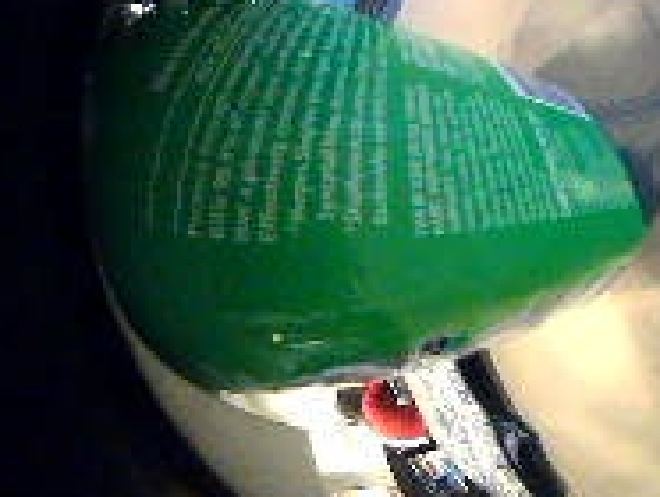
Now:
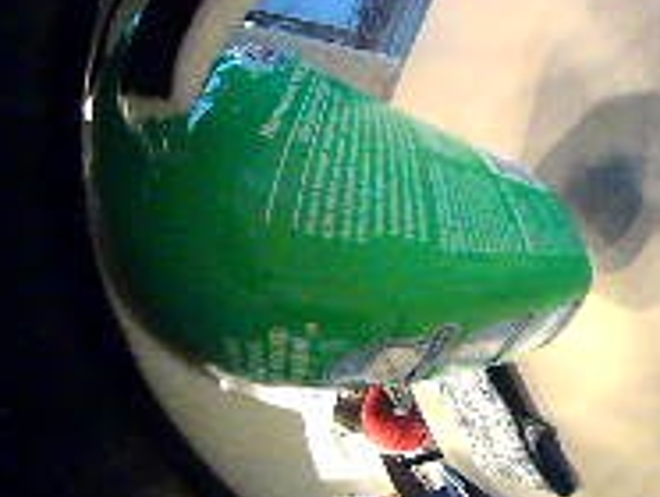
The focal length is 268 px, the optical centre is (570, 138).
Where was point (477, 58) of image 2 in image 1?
[458, 24]
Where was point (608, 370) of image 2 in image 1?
[595, 368]
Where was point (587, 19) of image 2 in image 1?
out of view
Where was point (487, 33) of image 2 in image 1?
out of view
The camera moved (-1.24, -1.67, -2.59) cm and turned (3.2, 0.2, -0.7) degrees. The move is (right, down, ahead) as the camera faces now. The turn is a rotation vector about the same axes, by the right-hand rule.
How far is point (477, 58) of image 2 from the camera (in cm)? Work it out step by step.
In image 1: (458, 24)
Lens distortion: too large to triangulate
Depth ≈ 29.3 cm
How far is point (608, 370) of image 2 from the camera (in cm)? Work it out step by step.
In image 1: (595, 368)
Lens distortion: too large to triangulate
Depth ≈ 13.3 cm
